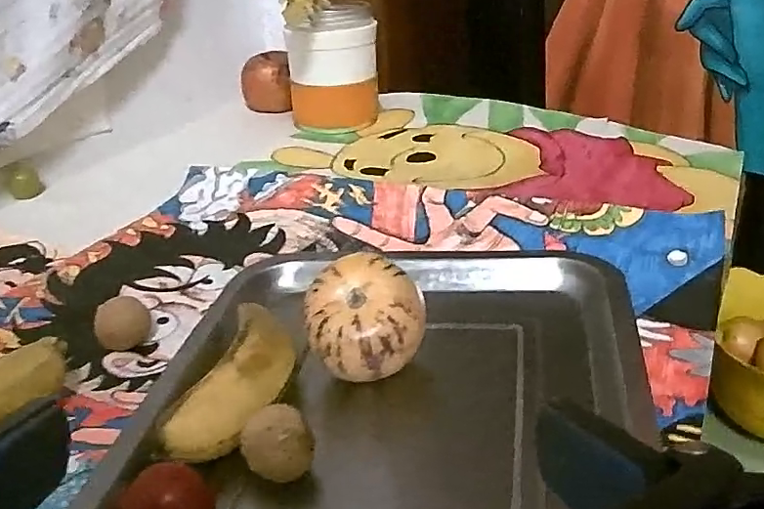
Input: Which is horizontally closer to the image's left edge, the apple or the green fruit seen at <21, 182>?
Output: The green fruit.
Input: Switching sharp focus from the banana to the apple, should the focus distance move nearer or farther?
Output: Farther.
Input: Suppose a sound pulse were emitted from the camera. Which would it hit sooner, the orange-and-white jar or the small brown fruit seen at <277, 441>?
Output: The small brown fruit.
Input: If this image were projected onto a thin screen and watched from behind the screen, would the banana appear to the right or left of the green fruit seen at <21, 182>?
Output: Left.
